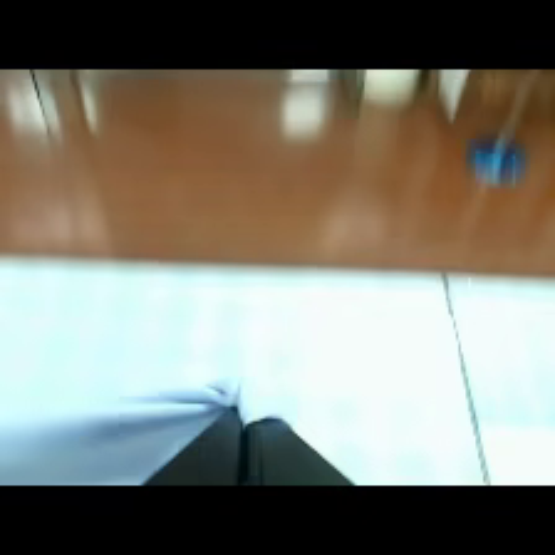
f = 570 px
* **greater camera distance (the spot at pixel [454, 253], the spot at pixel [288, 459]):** the spot at pixel [454, 253]
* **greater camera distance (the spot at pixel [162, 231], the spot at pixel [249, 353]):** the spot at pixel [162, 231]
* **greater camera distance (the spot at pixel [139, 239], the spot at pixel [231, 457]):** the spot at pixel [139, 239]
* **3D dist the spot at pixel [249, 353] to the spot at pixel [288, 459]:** 0.623 m
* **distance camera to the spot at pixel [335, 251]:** 0.899 m
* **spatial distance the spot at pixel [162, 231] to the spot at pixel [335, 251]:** 0.279 m
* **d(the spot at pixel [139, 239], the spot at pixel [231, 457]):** 0.784 m
